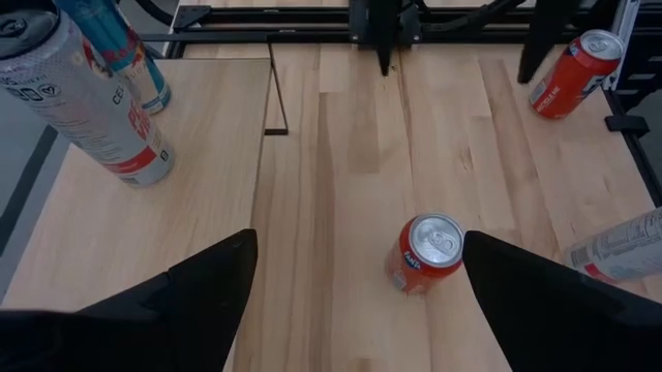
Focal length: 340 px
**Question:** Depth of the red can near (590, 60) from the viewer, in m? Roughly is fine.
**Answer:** 0.43

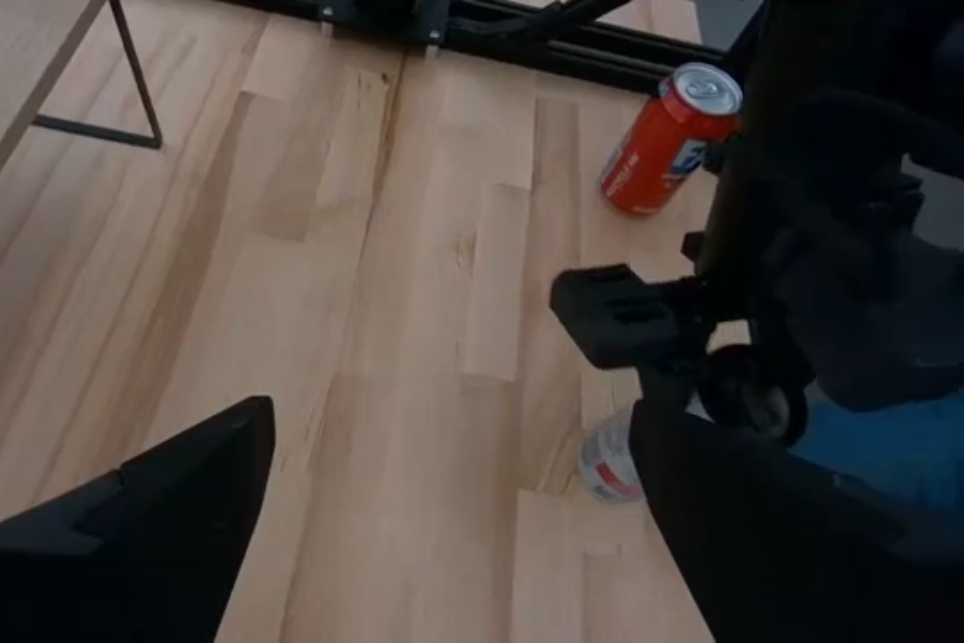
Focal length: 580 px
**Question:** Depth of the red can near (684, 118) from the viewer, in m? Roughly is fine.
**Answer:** 0.43

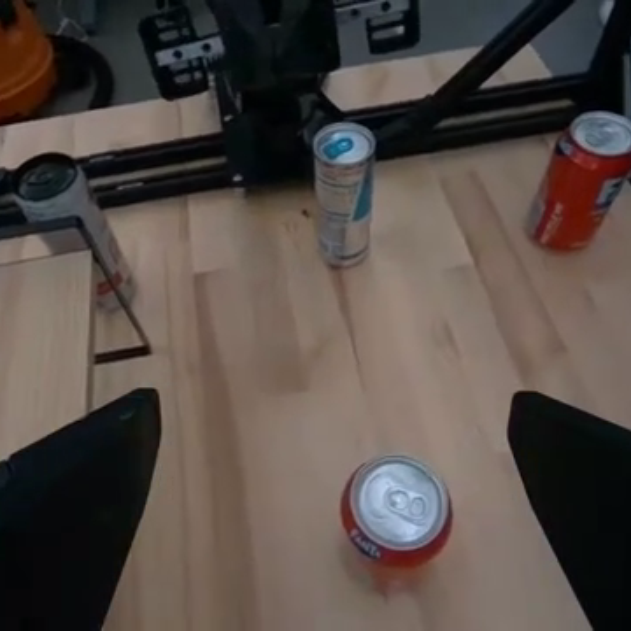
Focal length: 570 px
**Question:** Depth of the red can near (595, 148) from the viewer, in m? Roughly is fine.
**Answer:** 0.47

